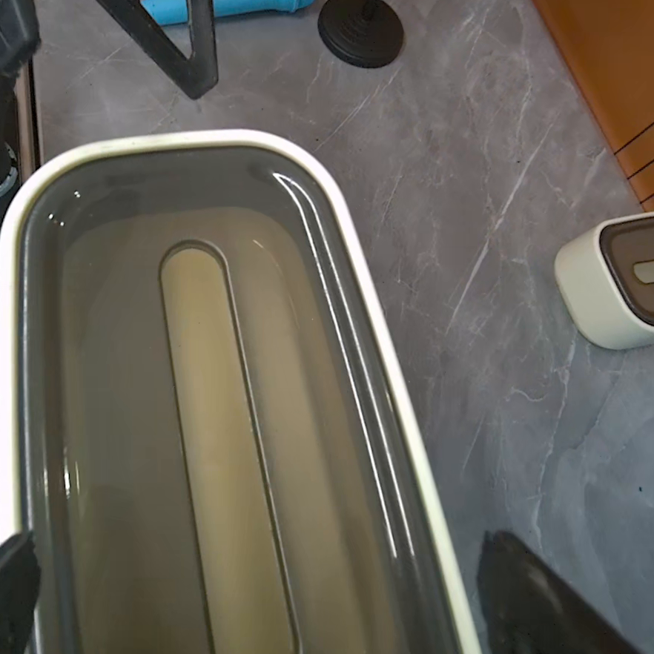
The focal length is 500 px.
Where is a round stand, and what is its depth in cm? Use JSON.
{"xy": [361, 26], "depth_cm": 64.3}
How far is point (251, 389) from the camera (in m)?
0.152
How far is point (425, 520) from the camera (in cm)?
14.2
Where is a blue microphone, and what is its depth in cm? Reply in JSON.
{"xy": [227, 1], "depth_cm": 60.6}
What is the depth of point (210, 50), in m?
0.205
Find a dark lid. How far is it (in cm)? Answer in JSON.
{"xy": [227, 381], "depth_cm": 15.3}
